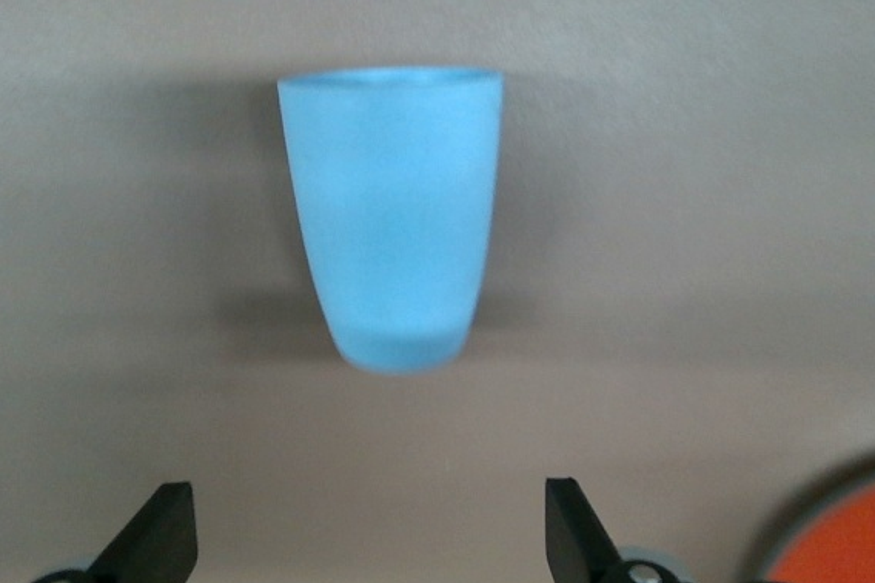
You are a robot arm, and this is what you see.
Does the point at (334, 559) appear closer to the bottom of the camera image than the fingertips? Yes.
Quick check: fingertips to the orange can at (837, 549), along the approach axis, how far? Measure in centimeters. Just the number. 8.7
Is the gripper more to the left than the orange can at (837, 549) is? Yes.
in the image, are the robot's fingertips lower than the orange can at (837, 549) No.
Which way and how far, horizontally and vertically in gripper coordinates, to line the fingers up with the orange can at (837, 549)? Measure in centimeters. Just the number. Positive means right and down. (20.0, 7.3)
